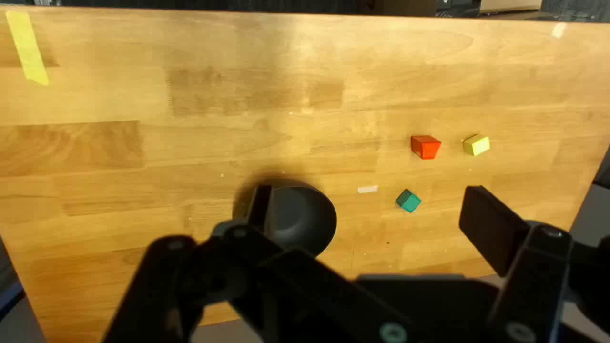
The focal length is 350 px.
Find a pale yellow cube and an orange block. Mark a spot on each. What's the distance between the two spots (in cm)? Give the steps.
Pale yellow cube: at (477, 144), depth ≈ 68.1 cm
Orange block: at (425, 146), depth ≈ 63.9 cm
Difference across the image ≈ 11.5 cm
Depth difference = 68.1 − 63.9 = 4.2 cm
Total distance = √(difference across the image² + depth difference²) = √(11.5² + 4.2²) = 12.2 cm
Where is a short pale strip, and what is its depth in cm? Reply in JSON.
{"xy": [368, 188], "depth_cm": 68.9}
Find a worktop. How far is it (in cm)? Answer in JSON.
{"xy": [228, 147], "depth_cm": 58.3}
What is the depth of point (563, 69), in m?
0.679
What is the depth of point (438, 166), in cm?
70.5
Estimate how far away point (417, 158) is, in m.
0.686
